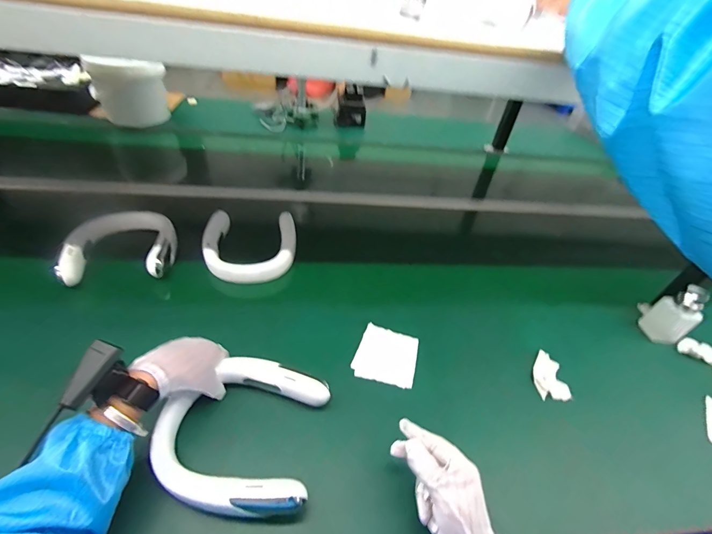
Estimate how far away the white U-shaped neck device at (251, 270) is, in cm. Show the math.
Edge pixels: (201, 246), (296, 246)
Physical size ≈ 20.6 cm
Size in the image = 296 - 201 = 95 px
Focal length ≈ 340 px
Depth = focal length × physical size / size in the image = 340 × 20.6 / 95 = 73.7 cm
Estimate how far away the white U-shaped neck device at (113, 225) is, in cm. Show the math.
Edge pixels: (58, 255), (177, 242)
Physical size ≈ 24.3 cm
Size in the image = √((177 - 58)² + (255 - 242)²) = 120 px
Depth = focal length × physical size / size in the image = 340 × 24.3 / 120 = 68.8 cm
